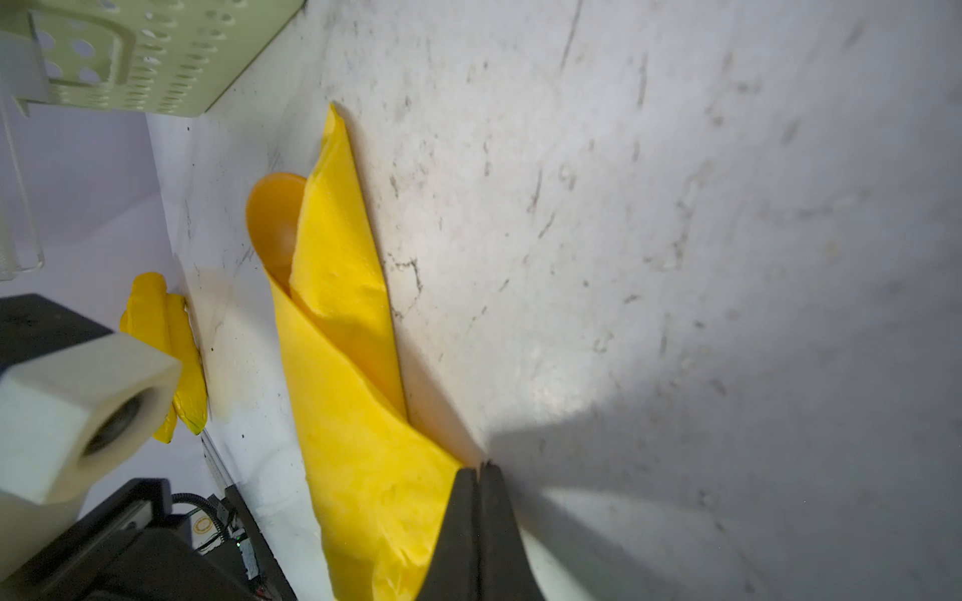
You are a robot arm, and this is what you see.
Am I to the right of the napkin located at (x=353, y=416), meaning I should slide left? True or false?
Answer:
true
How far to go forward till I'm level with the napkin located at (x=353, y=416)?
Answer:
approximately 2.5 centimetres
